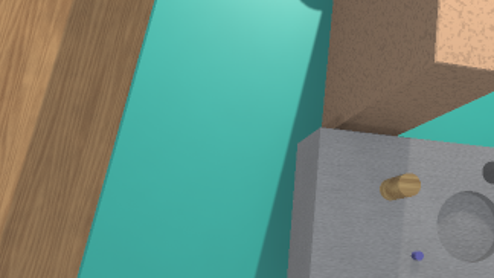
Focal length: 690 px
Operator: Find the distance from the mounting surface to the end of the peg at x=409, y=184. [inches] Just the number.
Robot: 1.3
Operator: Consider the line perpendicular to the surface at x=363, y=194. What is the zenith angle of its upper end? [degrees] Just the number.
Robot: 0
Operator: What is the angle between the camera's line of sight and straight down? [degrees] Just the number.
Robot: 12
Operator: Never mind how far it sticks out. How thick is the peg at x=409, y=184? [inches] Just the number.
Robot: 0.5
